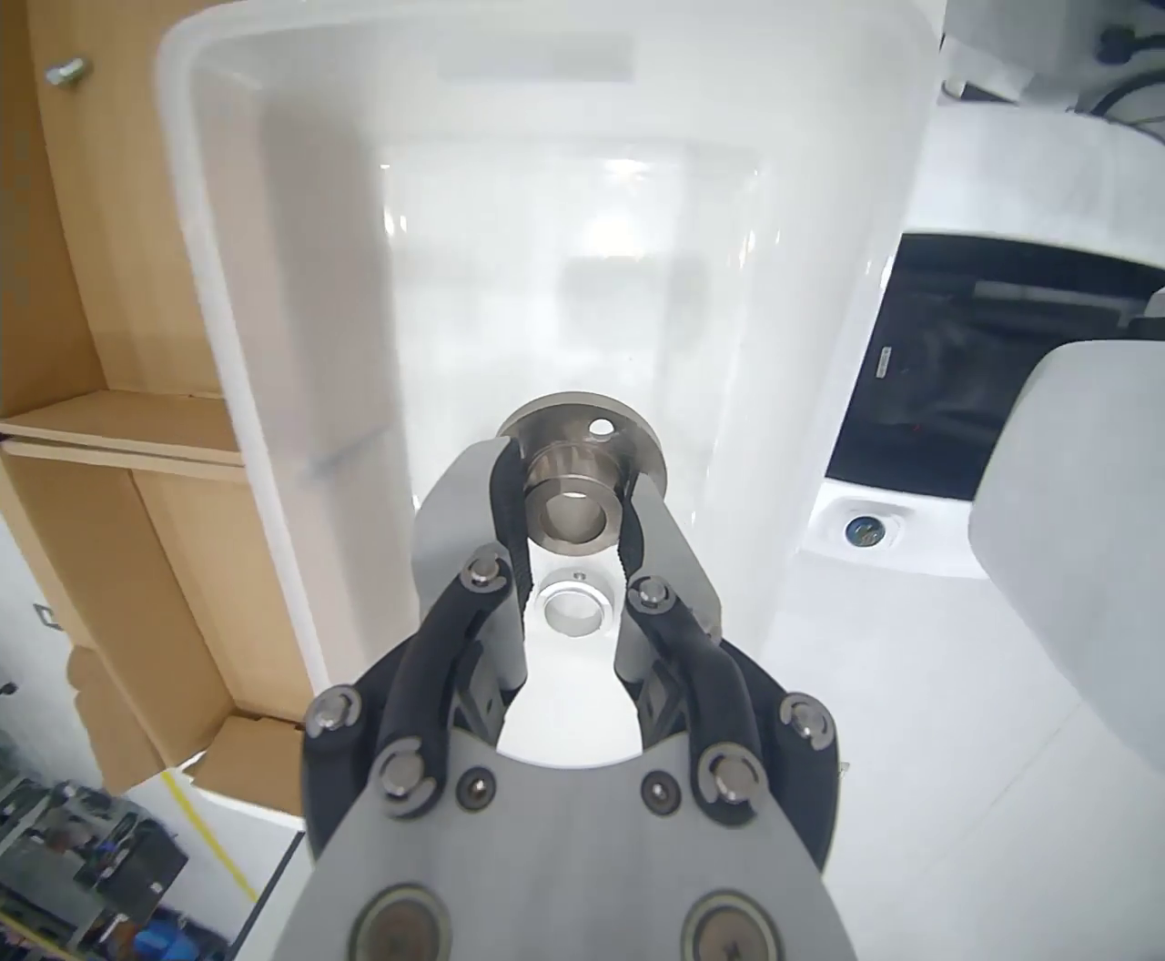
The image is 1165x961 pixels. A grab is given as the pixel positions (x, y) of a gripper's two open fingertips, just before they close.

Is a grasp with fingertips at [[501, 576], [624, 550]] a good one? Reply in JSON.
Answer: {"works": false, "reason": "slips"}

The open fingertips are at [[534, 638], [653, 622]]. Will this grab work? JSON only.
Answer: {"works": false, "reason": "slips"}

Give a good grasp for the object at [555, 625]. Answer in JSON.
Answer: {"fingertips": [[522, 585], [631, 608]]}

